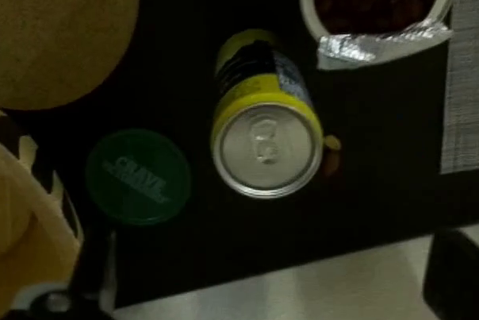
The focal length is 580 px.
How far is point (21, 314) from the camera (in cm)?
11.7
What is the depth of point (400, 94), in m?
0.419
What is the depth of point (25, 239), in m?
0.492
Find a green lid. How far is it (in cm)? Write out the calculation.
Position in the image: (136, 170)
Endpoints: (86, 177), (189, 177)
Size in the image = 189 - 86 = 103 px
Real size ≈ 8.5 cm
Distance = focal length · real size / size in the image = 580 · 8.5 / 103 = 47.9 cm
